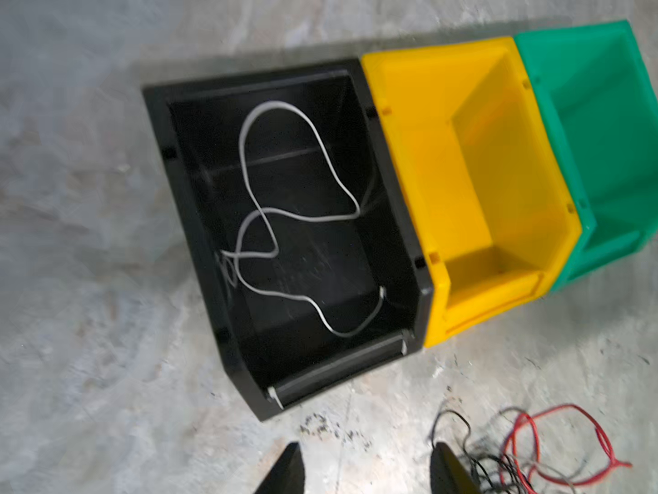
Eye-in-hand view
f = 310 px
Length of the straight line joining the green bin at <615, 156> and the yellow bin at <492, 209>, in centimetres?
12.6 centimetres
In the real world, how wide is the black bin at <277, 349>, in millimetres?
117 millimetres
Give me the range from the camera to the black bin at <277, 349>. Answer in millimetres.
227 millimetres
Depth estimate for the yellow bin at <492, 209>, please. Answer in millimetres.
273 millimetres
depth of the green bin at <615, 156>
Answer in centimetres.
28.0 centimetres
